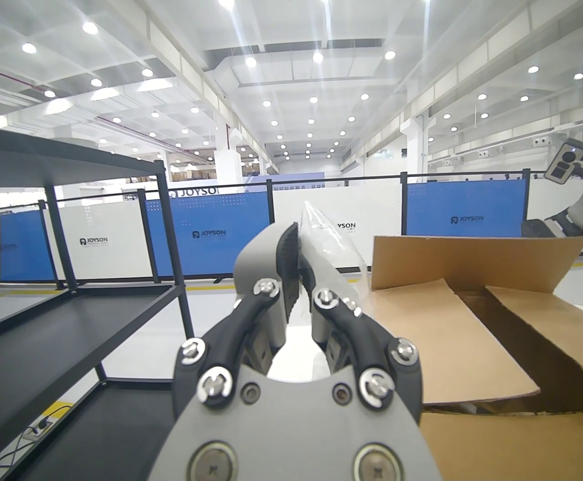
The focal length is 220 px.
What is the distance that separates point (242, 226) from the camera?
2.45 metres

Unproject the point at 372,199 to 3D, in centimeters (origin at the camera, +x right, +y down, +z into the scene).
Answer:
(82.3, -44.5, 237.5)

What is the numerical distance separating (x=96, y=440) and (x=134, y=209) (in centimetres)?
249.5

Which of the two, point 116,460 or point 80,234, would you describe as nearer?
point 116,460

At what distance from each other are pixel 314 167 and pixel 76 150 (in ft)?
25.85

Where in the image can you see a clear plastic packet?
(326, 237)

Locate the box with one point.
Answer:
(456, 328)

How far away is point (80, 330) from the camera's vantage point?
1.388ft

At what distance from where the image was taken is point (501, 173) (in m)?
2.29

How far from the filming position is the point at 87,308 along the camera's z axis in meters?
0.54

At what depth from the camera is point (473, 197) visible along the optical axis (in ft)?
7.67

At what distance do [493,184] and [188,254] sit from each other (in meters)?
3.53

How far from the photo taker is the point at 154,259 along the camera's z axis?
2530mm

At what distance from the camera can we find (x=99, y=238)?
2.49 meters

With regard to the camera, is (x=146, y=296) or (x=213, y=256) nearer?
(x=146, y=296)

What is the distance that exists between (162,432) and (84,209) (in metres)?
3.00

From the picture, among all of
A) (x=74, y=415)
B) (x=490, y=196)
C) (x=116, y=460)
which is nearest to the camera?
(x=116, y=460)

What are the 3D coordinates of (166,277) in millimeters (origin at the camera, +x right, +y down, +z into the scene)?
(-1563, 445, 2561)

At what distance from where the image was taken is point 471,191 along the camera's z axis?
232.6 cm
